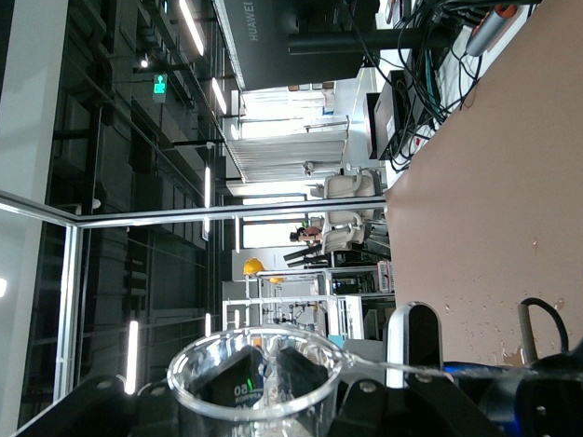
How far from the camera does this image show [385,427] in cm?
9.4

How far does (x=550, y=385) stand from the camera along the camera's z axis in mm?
181

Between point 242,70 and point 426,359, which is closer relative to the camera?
point 426,359

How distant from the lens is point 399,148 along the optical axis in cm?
98.7

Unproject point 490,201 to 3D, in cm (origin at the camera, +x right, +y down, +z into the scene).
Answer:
(33.0, -2.8, 59.1)

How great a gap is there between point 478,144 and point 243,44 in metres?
0.557

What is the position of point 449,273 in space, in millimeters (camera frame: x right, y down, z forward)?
(343, 120, 776)

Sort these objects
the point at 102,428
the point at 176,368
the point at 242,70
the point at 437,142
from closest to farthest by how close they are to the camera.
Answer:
1. the point at 102,428
2. the point at 176,368
3. the point at 437,142
4. the point at 242,70

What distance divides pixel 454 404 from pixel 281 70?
3.085 ft

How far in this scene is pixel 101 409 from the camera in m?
0.097

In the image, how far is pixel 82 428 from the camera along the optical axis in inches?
3.54

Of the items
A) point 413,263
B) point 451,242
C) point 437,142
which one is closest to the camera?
point 451,242

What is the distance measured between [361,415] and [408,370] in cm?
11.9

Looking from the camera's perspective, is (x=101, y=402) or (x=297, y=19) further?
(x=297, y=19)

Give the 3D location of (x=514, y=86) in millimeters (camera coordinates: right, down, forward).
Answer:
(320, -190, 510)

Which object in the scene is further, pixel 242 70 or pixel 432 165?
pixel 242 70

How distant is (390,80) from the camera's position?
98.6 centimetres

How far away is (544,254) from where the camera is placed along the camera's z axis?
0.464 metres

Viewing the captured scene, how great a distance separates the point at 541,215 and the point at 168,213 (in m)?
1.172

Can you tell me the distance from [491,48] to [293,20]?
396 mm

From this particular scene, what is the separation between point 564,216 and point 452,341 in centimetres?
44.5

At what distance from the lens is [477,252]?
64.7cm

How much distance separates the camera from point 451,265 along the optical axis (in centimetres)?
76.2
